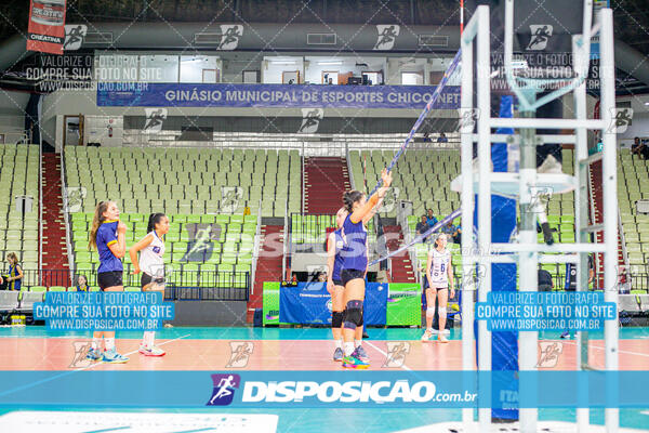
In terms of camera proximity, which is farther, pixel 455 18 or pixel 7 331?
pixel 455 18

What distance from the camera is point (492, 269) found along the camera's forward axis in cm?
347

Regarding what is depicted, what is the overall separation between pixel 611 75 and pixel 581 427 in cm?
168

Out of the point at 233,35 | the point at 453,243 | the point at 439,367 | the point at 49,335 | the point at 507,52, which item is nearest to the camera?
the point at 507,52

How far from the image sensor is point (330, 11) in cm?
2289

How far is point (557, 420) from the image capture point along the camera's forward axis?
390 cm

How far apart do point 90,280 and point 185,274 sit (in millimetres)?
2074

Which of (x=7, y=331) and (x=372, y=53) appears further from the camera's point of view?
(x=372, y=53)

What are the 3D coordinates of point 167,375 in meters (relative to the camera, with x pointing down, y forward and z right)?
(1.37, 5.56, -1.36)

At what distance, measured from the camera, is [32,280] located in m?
14.9

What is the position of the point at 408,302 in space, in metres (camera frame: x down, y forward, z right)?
(1.73, 12.91, 1.68)

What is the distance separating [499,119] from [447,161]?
17.9m

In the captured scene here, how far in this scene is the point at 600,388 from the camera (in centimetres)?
329

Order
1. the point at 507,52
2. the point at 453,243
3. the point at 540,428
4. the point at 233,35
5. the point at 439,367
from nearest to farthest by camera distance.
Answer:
1. the point at 507,52
2. the point at 540,428
3. the point at 439,367
4. the point at 453,243
5. the point at 233,35

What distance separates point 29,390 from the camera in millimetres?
4988

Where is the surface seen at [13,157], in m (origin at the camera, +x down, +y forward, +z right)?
(-1.83, 19.97, -9.66)

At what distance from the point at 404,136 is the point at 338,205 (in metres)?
5.34

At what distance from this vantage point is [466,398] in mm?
3127

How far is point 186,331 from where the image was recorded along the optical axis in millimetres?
11641

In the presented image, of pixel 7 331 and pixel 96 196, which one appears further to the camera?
pixel 96 196

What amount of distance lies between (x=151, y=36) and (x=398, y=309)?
47.1ft

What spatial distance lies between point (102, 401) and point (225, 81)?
818 inches

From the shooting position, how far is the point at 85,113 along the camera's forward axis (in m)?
23.2
